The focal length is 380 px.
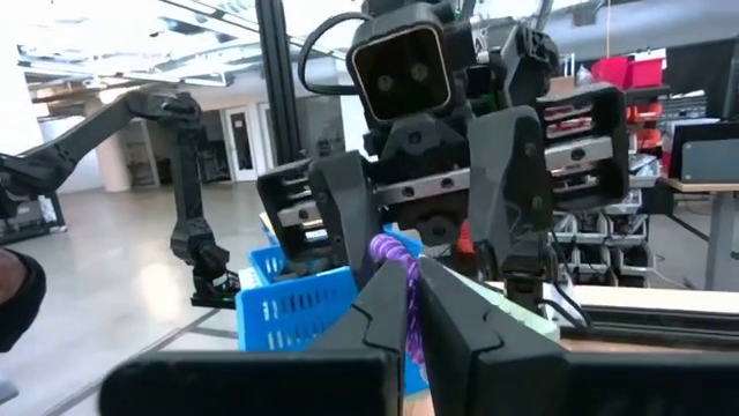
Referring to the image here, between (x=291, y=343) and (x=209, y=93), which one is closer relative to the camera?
(x=291, y=343)

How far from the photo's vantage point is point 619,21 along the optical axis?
4.180 metres

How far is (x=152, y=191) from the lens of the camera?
6124mm

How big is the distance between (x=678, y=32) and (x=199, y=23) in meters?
5.415

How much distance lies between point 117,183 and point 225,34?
296.8cm

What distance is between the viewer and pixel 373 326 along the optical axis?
0.065 meters

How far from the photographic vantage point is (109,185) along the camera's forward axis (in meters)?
5.784

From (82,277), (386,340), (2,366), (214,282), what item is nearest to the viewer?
(386,340)

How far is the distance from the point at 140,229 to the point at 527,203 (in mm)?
5989

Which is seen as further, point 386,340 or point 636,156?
point 636,156

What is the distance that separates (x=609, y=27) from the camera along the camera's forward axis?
4211mm

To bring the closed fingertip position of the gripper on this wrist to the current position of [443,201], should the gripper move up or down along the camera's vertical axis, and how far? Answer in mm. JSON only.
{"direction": "up", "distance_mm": 23}

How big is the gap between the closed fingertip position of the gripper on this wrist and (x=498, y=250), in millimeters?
35

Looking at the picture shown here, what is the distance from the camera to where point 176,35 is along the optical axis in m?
4.813

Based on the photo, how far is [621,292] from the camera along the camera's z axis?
0.614 m

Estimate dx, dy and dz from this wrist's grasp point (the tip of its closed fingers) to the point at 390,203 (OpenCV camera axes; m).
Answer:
(0.000, -0.022, 0.084)

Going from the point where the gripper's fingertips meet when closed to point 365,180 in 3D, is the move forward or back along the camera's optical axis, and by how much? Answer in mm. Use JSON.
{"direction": "forward", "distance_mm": 65}

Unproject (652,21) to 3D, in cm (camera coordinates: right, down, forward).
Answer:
(311.9, -209.8, 407.5)

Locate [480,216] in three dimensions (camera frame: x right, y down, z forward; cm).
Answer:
(3.7, 0.2, 12.4)

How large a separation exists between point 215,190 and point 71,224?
6.701 feet

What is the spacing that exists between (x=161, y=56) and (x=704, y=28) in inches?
252.17

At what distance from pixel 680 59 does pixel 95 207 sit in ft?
25.906

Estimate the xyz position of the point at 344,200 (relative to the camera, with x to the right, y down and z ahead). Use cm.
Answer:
(-1.2, -0.5, 16.4)

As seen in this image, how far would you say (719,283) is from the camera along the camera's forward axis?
6.858 feet

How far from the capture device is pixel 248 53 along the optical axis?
5136 mm

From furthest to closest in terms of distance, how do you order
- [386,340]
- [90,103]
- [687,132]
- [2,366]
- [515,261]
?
1. [90,103]
2. [2,366]
3. [687,132]
4. [515,261]
5. [386,340]

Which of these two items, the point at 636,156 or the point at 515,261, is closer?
the point at 515,261
